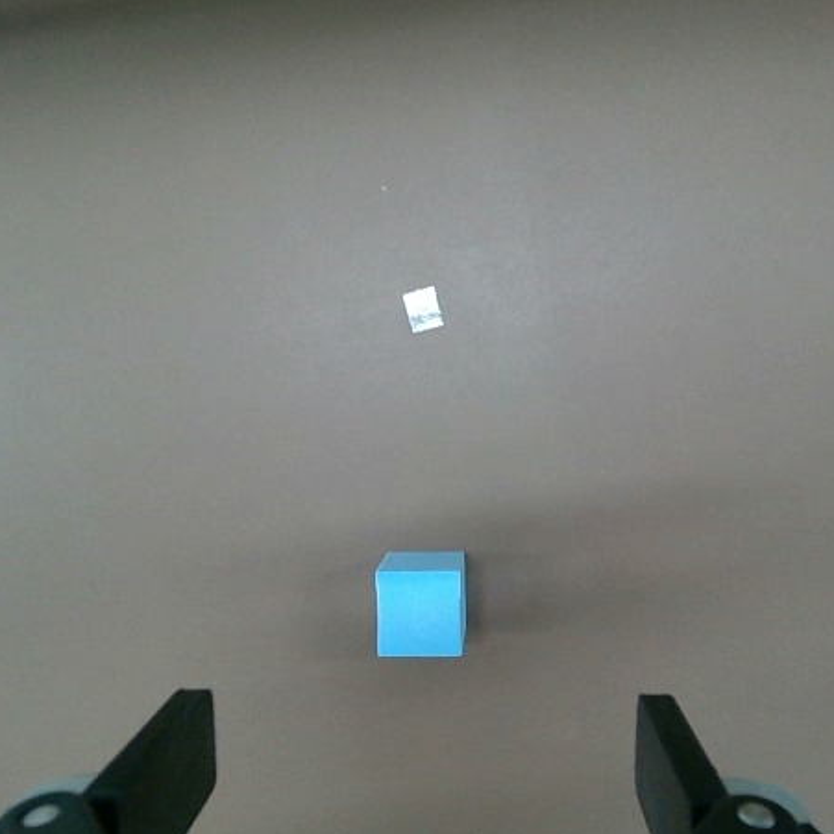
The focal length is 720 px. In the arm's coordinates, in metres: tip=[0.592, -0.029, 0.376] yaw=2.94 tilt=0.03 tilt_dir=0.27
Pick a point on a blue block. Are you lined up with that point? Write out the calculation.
Blue block: pixel (418, 603)
Where the gripper would land: (473, 467)
Offset right in the picture ≈ -0.038 m
Offset up in the picture ≈ -0.084 m
Picture right, in the arm's axes = (cos(yaw), sin(yaw)) = (cos(2.94), sin(2.94)) = (-0.980, 0.200)
Picture up, in the arm's axes = (-sin(yaw), cos(yaw)) = (-0.200, -0.980)
Move = offset right × picture right + offset up × picture up = -0.038 × (-0.980, 0.200) + (-0.084) × (-0.200, -0.980) = (0.054, 0.075) m
Goal = tip + move = (0.592, -0.029) + (0.054, 0.075) = (0.646, 0.046) m
Distance to move = √(0.054² + 0.075²) = 0.092 m
Lined up (within 0.02 m)? 0.092 ≥ 0.02, so no
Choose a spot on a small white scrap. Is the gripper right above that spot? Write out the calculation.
Small white scrap: pixel (418, 309)
Where the gripper would land: (473, 467)
Offset right in the picture ≈ -0.038 m
Offset up in the picture ≈ 0.121 m
Picture right, in the arm's axes = (cos(yaw), sin(yaw)) = (cos(2.94), sin(2.94)) = (-0.980, 0.200)
Picture up, in the arm's axes = (-sin(yaw), cos(yaw)) = (-0.200, -0.980)
Move = offset right × picture right + offset up × picture up = -0.038 × (-0.980, 0.200) + 0.121 × (-0.200, -0.980) = (0.013, -0.126) m
Goal = tip + move = (0.592, -0.029) + (0.013, -0.126) = (0.605, -0.155) m
Distance to move = √(0.013² + (-0.126)²) = 0.127 m
Lined up (within 0.02 m)? 0.127 ≥ 0.02, so no
